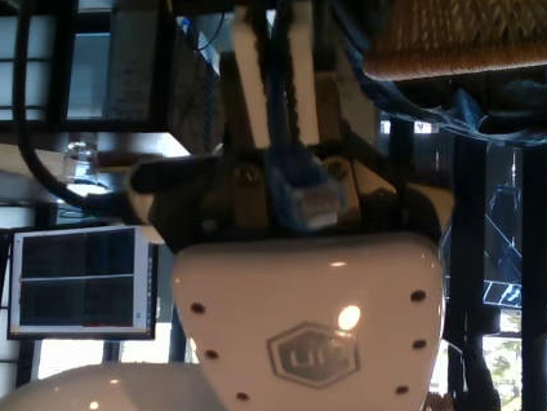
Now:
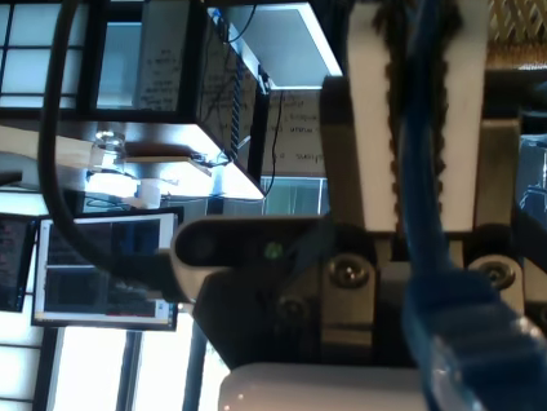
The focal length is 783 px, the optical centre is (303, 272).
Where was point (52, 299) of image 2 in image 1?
[27, 312]
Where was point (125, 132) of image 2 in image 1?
[97, 142]
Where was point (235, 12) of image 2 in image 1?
[204, 20]
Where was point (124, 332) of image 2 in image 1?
[102, 344]
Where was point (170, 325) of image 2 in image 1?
[149, 333]
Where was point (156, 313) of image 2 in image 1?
[134, 322]
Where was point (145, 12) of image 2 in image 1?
[113, 22]
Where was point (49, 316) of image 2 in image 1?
[25, 329]
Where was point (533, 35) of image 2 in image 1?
[497, 37]
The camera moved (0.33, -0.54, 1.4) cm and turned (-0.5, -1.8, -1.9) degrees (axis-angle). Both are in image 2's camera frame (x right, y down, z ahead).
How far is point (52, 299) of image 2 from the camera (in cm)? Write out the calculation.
In image 1: (27, 312)
Lens distortion: small
Without the rotation = (27, 312) rotated by (0.5, 1.8, 1.9) degrees = (53, 296)
Disparity in y = 296 - 299 = -3 px, too small to triangulate
Estimated depth ≈ 223.6 cm
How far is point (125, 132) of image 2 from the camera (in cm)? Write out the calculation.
In image 1: (97, 142)
Lens distortion: small
Without the rotation = (97, 142) rotated by (0.5, 1.8, 1.9) degrees = (127, 130)
Disparity in x = 127 - 125 = 2 px, too small to triangulate
Estimated depth ≈ 179.9 cm
